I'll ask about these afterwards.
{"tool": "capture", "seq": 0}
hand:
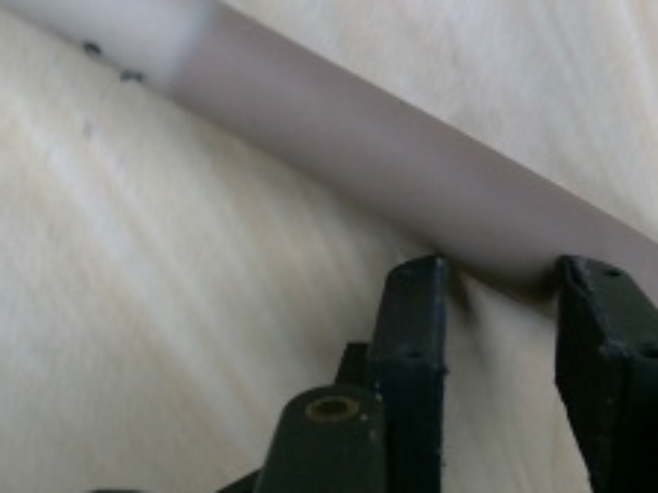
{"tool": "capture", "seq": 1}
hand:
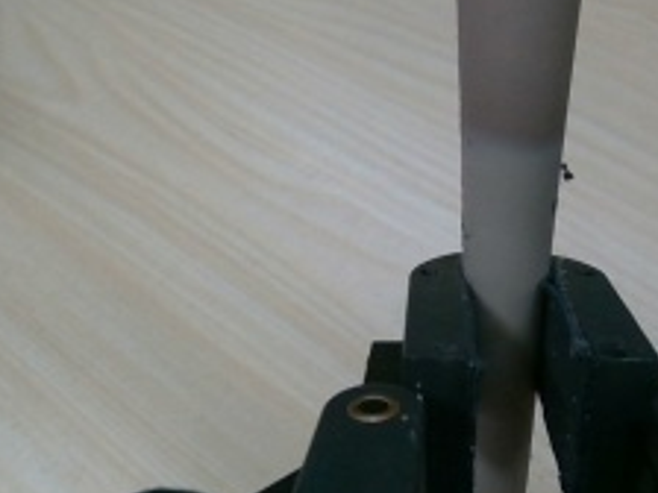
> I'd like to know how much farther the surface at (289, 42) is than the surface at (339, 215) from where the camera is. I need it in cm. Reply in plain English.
It's 5.4 cm deeper.
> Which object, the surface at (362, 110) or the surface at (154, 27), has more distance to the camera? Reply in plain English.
My answer is the surface at (154, 27).
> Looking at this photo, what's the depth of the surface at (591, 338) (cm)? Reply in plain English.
The depth is 7.2 cm.
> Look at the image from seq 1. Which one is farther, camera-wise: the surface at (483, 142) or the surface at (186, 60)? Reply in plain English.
The surface at (186, 60).
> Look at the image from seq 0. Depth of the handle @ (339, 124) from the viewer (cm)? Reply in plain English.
Around 8.6 cm.
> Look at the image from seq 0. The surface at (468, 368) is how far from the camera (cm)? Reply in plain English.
Looks like 12.3 cm.
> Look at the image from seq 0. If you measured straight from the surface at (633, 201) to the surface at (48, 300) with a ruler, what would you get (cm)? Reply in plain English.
Around 10.8 cm, point to point.
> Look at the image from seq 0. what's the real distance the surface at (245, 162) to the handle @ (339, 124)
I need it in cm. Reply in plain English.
I get 2.8 cm.
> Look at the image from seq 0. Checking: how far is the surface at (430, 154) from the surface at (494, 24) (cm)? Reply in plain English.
The distance is about 3.9 cm.
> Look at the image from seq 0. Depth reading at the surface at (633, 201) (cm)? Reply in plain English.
Around 12.4 cm.
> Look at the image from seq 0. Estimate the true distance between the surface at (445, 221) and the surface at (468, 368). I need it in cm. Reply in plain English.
Roughly 4.4 cm.
